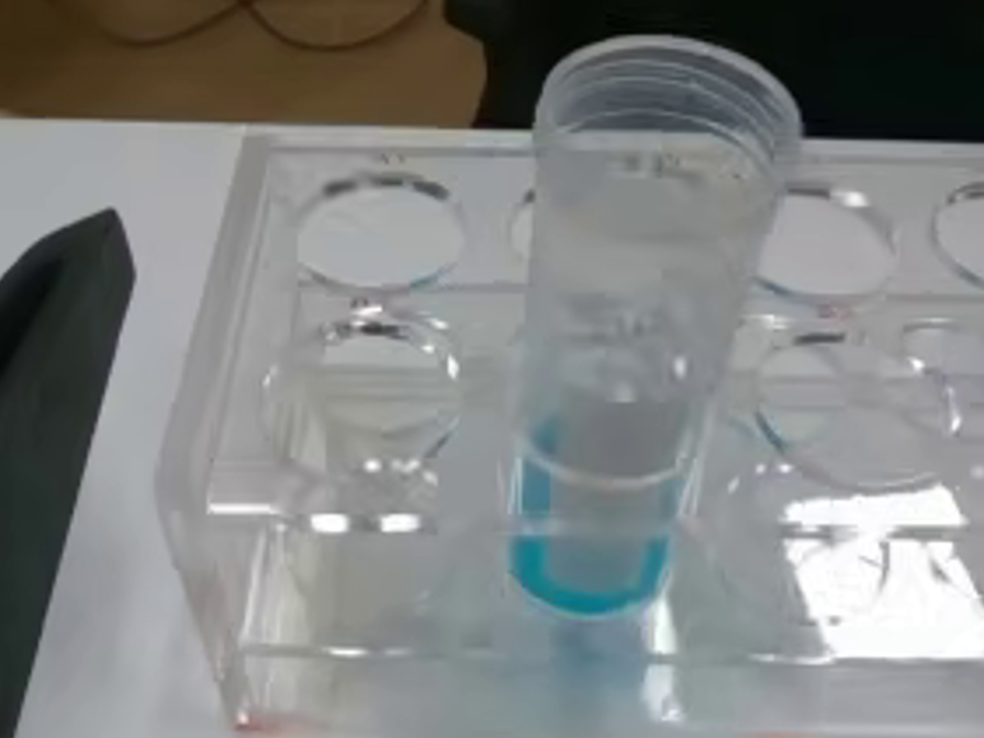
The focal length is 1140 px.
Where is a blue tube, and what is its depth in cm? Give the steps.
Position in the image: (642, 341)
Opposite edges: (525, 294), (729, 358)
Span in the image = sqrt((729 - 525)^2 + (358 - 294)^2) = 214 px
Real span ≈ 2.8 cm
Depth = focal length * real span / span in the image = 1140 * 2.8 / 214 = 14.9 cm
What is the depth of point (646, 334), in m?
0.138
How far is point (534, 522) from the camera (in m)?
0.167
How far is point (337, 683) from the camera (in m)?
0.203
